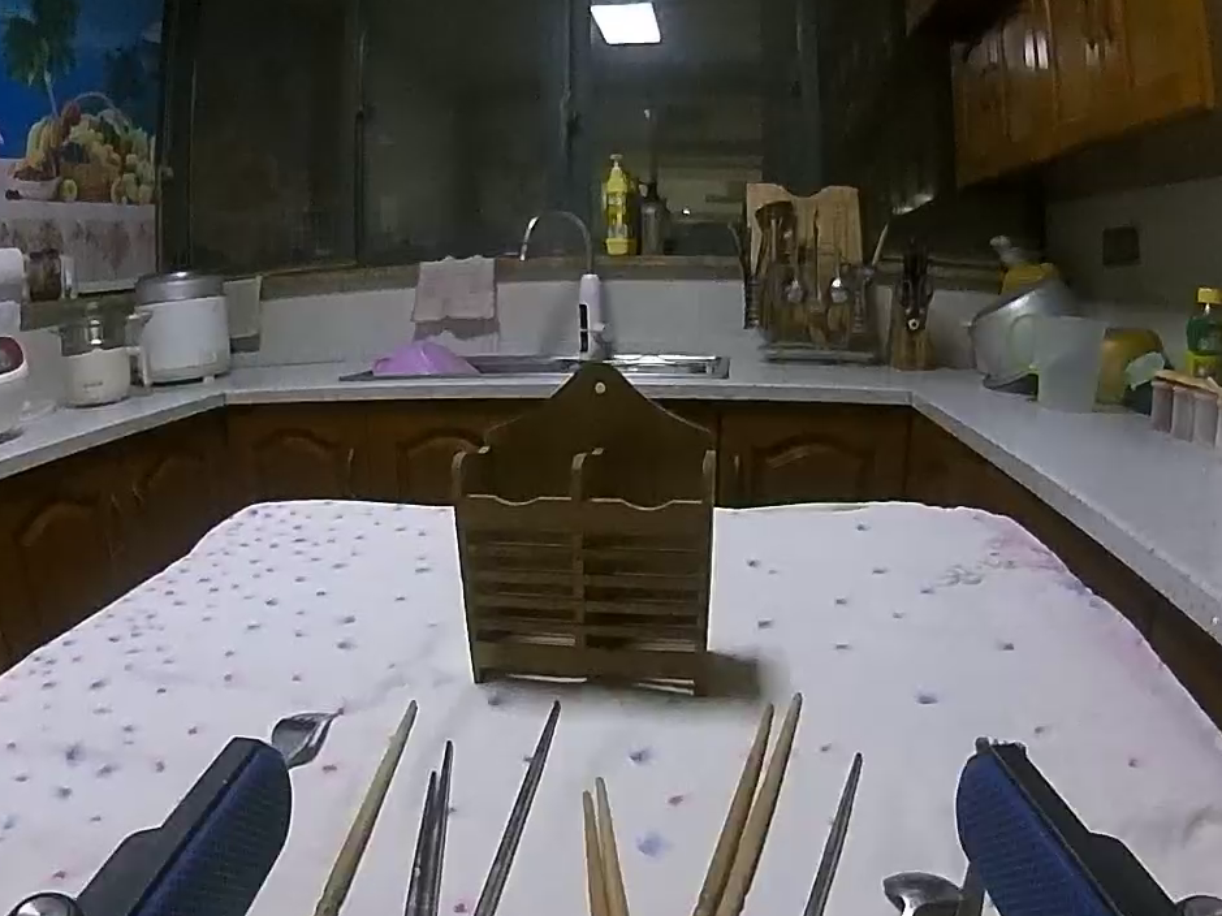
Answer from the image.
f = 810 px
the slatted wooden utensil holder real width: 14.3 cm.
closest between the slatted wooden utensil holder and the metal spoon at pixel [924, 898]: The metal spoon.
